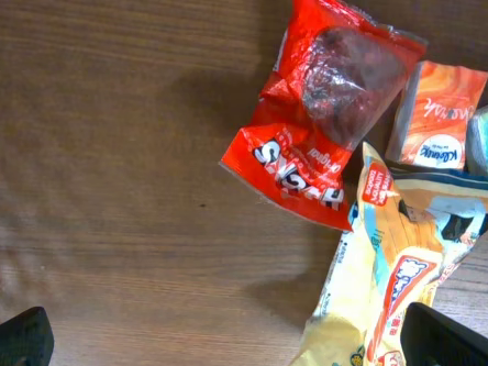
Would a 80 mm slot accommodate the orange packet at (442, 92) widthwise? Format: JSON
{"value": true}
distance from the red snack packet at (346, 59) to the orange packet at (442, 92) in millimetres? Format: JSON
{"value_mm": 75}
Depth of the yellow snack bag from the viewer in millimetres? Format: JSON
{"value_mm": 239}
Estimate the actual length of the orange packet at (442, 92). I need it in millimetres. Format: JSON
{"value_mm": 71}
Camera-to-orange packet at (442, 92) range in millimetres? Format: JSON
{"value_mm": 250}
